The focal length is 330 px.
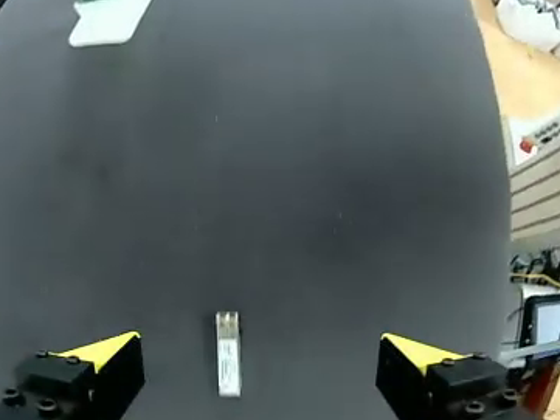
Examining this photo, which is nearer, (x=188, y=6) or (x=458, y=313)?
(x=458, y=313)

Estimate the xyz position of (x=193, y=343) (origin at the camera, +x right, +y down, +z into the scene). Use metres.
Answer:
(-0.057, 0.088, 0.197)

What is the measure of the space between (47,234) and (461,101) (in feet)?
1.233

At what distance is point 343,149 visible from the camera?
0.237m

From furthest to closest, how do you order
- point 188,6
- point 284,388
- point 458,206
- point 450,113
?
point 188,6
point 450,113
point 458,206
point 284,388

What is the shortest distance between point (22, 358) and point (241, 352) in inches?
7.24

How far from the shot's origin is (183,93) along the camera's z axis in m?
0.248

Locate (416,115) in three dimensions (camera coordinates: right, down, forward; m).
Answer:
(0.115, -0.079, 0.249)

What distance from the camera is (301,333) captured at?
200 millimetres

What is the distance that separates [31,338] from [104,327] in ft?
0.242

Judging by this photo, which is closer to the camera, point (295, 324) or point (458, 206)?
point (295, 324)

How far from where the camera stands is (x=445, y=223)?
22.4cm

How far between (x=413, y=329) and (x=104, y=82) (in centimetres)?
32.5

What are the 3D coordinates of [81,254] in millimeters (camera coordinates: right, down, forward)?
(-148, 33, 210)

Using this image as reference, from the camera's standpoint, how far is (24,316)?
0.629ft

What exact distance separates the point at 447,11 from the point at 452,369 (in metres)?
0.387

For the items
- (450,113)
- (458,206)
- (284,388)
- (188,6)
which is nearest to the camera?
(284,388)

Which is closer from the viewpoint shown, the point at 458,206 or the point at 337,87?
the point at 458,206

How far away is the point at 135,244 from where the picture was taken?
214 millimetres

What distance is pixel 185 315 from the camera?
0.202 meters

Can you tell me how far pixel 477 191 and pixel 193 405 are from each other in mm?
267

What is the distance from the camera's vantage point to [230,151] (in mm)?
234

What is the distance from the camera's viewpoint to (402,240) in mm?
219
